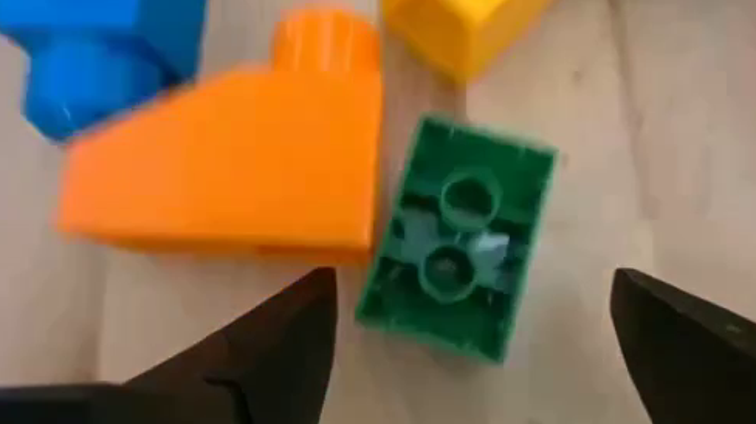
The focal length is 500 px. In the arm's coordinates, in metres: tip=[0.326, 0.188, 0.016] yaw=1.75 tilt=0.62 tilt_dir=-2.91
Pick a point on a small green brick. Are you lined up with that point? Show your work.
Small green brick: at (459, 237)
Where the gripper would land, going straight down: (480, 289)
Offset right in the image: about -0.004 m
Offset up in the image: about 0.010 m
Image right, in the arm's axes = (cos(yaw), sin(yaw)) = (cos(1.75), sin(1.75)) = (-0.178, 0.984)
Image up, in the arm's axes = (-sin(yaw), cos(yaw)) = (-0.984, -0.178)
Move = offset right * image right + offset up * image up = -0.004 * (-0.178, 0.984) + 0.010 * (-0.984, -0.178) = (-0.009, -0.006) m
Goal = tip + move = (0.326, 0.188) + (-0.009, -0.006) = (0.317, 0.182) m
Length of the move = sqrt((-0.009)^2 + (-0.006)^2) = 0.011 m
Lined up (within 0.02 m)? 0.011 < 0.02, so yes
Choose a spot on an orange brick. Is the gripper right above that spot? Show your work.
Orange brick: at (236, 161)
Where the gripper would land, going straight down: (480, 289)
Offset right in the image: about -0.046 m
Offset up in the image: about 0.022 m
Image right, in the arm's axes = (cos(yaw), sin(yaw)) = (cos(1.75), sin(1.75)) = (-0.178, 0.984)
Image up, in the arm's axes = (-sin(yaw), cos(yaw)) = (-0.984, -0.178)
Move = offset right * image right + offset up * image up = -0.046 * (-0.178, 0.984) + 0.022 * (-0.984, -0.178) = (-0.013, -0.049) m
Goal = tip + move = (0.326, 0.188) + (-0.013, -0.049) = (0.313, 0.139) m
Length of the move = sqrt((-0.013)^2 + (-0.049)^2) = 0.051 m
Lined up (within 0.02 m)? 0.051 >= 0.02, so no
